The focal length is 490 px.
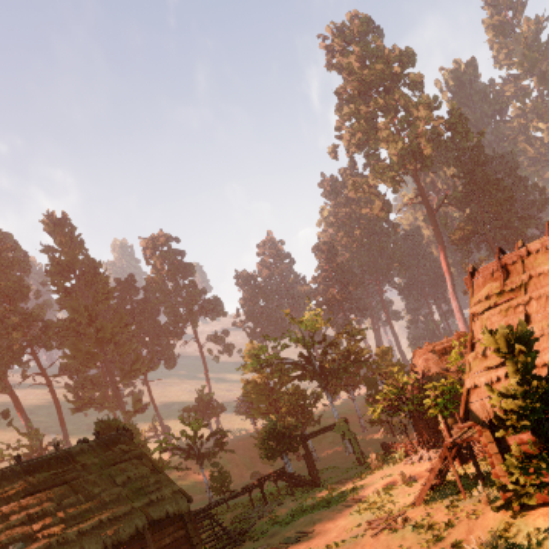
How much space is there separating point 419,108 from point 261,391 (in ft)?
136

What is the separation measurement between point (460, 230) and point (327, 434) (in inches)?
1234

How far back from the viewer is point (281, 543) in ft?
69.2

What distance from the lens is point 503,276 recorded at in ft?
54.6

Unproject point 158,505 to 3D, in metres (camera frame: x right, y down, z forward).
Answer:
(-5.30, 10.81, 22.56)

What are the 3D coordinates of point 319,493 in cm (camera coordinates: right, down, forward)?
(285, 1376, 2908)

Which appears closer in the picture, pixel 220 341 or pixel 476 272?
pixel 476 272

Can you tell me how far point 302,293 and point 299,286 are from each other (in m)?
1.36

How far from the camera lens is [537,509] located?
13.0m

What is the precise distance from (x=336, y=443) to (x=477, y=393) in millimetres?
39705

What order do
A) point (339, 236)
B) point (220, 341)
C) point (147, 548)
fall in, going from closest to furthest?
point (147, 548) < point (220, 341) < point (339, 236)

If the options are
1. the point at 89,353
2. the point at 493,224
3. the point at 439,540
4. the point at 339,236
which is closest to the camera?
the point at 439,540

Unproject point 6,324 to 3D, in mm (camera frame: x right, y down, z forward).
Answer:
(-28112, 5977, 57901)

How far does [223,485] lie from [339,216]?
181ft

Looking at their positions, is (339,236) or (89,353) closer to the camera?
(89,353)

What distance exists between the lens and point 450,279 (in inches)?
2679

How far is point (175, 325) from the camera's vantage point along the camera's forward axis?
68.0m

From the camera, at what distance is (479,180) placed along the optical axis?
68.4m

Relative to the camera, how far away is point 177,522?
22782 mm

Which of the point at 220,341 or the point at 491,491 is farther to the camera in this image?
the point at 220,341

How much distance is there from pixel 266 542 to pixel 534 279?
57.0 ft

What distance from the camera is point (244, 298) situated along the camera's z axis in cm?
7832

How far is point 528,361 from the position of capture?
10.4 meters
